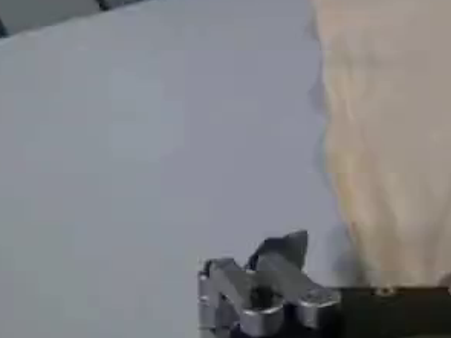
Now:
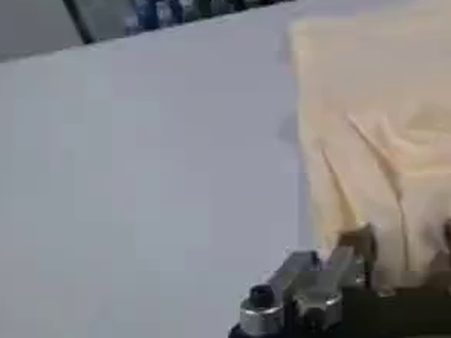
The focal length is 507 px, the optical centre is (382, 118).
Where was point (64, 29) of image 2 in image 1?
[86, 5]
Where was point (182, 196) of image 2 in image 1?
[204, 117]
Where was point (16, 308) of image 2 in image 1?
[86, 196]
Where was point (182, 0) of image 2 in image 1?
out of view
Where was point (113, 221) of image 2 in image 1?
[152, 137]
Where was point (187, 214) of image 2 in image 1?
[209, 129]
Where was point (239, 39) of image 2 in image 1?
out of view
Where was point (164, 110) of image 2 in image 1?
[185, 57]
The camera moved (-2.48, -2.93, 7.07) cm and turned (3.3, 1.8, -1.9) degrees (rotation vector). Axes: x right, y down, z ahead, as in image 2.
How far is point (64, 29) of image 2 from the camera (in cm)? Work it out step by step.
Match in image 1: (86, 5)
Lens distortion: small
Without the rotation = (86, 5) rotated by (-3.3, -1.8, 1.9) degrees = (71, 23)
Parallax in x = 71 - 64 = 7 px, too small to triangulate
Depth ≈ 176.5 cm
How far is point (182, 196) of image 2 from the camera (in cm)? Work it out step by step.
Match in image 1: (204, 117)
Lens distortion: small
Without the rotation = (204, 117) rotated by (-3.3, -1.8, 1.9) degrees = (185, 140)
Parallax in y = 140 - 196 = -56 px
Pixels from centre = 140 - 118 = 22 px
Depth = (focal length * move down - pixels from centre * move ahead) / parallax = (507 * (-2.93) - 22 * 7.07) / (-56) = (-1485.51 - 155.54) / (-56) = -1641.05 / (-56) = 29.3 cm
